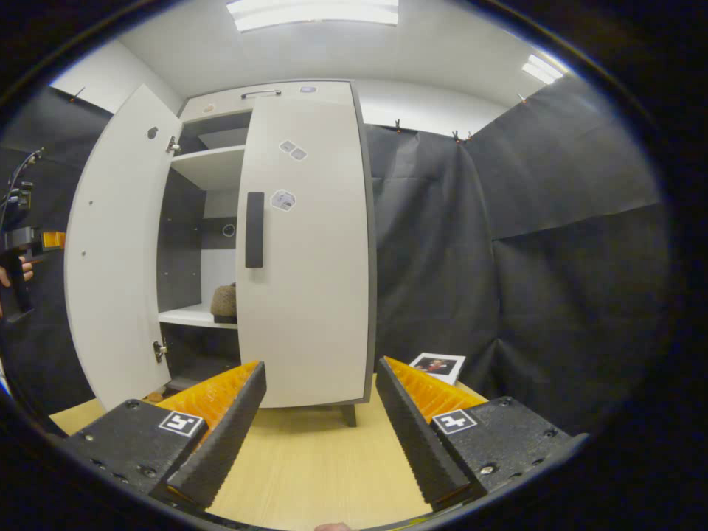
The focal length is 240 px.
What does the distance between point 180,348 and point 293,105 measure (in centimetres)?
78.4

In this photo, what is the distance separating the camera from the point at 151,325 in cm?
36.5

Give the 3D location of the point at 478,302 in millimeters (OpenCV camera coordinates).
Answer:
(635, 199, 1065)

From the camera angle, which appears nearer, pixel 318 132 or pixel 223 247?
pixel 318 132

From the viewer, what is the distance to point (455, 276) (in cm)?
108.0

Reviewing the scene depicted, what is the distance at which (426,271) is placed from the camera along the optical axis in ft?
3.531

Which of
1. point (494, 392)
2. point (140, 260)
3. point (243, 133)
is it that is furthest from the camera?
point (494, 392)

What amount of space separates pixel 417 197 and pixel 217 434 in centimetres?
119.9

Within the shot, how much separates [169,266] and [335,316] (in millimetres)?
456

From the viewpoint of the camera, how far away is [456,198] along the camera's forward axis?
3.735 feet

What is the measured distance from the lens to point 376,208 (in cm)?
106.8

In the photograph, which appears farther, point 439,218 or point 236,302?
point 439,218

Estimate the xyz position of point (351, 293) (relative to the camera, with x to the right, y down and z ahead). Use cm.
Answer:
(-0.4, 6.0, 44.2)

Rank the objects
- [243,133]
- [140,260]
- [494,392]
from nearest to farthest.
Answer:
1. [140,260]
2. [243,133]
3. [494,392]

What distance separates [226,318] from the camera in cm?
39.7

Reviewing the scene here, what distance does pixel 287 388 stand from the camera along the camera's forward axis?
0.399 metres

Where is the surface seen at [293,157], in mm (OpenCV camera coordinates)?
(-115, -252, 424)

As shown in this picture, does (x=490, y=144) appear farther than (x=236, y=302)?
Yes

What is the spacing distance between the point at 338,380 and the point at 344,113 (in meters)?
0.690

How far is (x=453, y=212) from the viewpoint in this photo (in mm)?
1126

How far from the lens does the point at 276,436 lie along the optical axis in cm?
38.5

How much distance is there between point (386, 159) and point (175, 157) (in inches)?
38.81

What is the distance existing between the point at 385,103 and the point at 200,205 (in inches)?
54.89
